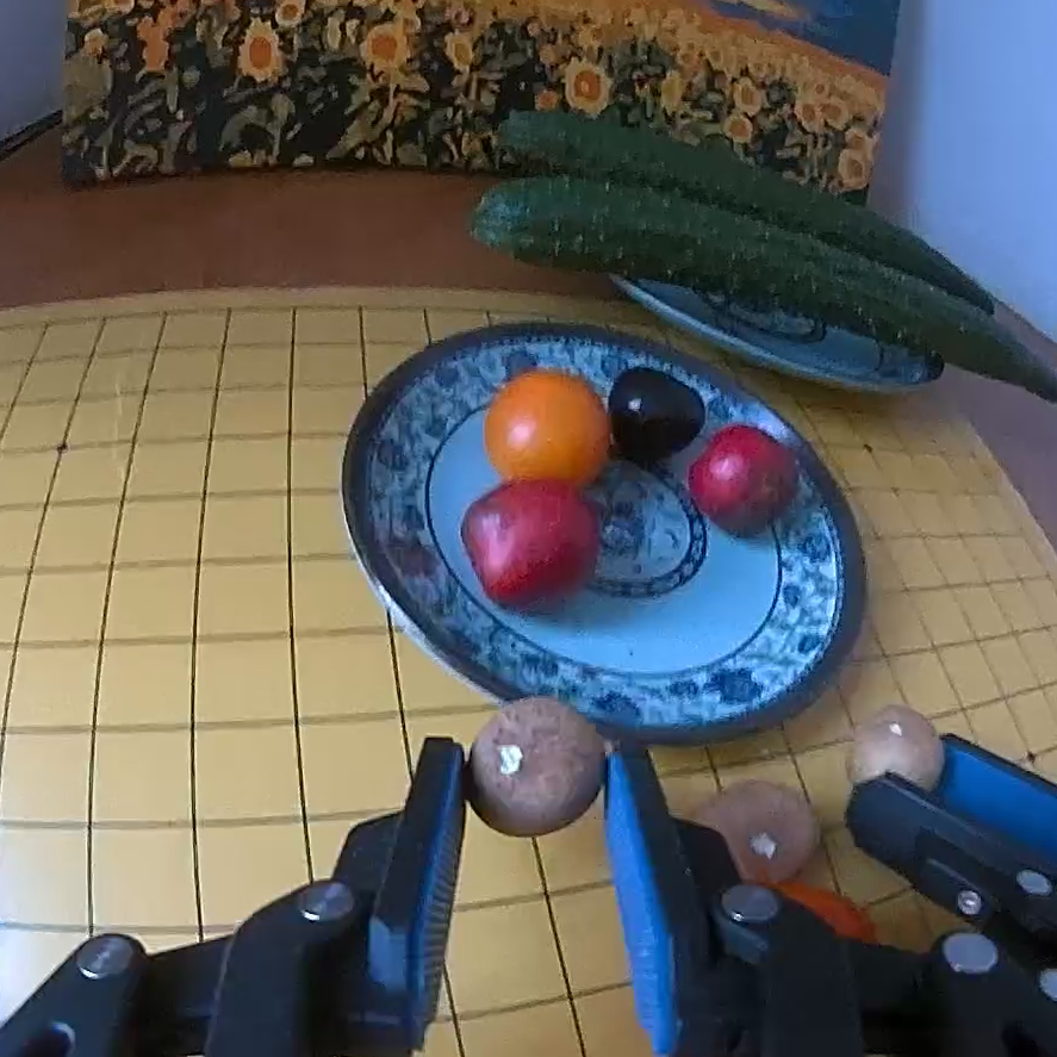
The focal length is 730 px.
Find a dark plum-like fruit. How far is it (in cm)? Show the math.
Pixel: (657, 414)
Edges: (634, 463), (671, 375)
Size in the image = √((671 − 634)² + (463 − 375)²) = 95 px
True size ≈ 2.9 cm
Distance = focal length × true size ÷ size in the image = 730 × 2.9 ÷ 95 = 22.3 cm
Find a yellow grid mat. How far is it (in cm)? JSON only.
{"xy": [82, 596], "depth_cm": 15.8}
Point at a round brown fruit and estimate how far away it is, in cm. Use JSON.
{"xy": [535, 765], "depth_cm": 11.3}
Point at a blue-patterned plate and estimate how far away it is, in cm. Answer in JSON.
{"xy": [797, 644], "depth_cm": 18.5}
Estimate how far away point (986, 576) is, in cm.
23.9
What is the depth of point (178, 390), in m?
0.206
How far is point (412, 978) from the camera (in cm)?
7.0
